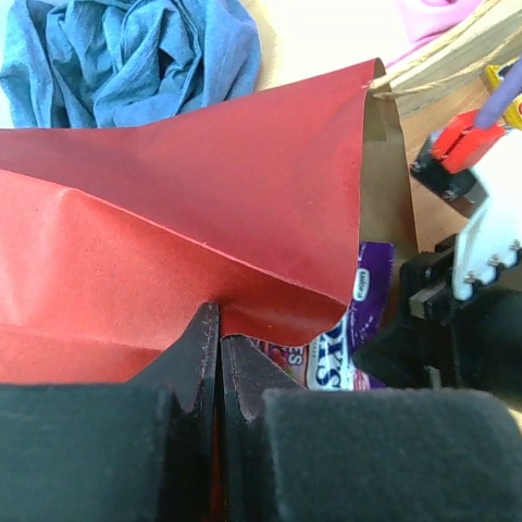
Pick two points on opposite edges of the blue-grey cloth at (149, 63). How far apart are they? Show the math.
Physical span ≈ 23.1 cm
Endpoints: (3, 63), (259, 63)
Span in the image = 259 - 3 = 256 px
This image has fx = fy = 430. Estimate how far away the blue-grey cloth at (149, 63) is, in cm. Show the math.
Depth = focal length × physical span / span in the image = 430 × 23.1 / 256 = 38.8 cm
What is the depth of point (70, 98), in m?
0.409
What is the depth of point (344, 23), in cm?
37.9
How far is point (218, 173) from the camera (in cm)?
16.2
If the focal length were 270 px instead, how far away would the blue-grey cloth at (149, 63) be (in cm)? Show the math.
Depth = focal length × physical span / span in the image = 270 × 23.1 / 256 = 24.4 cm
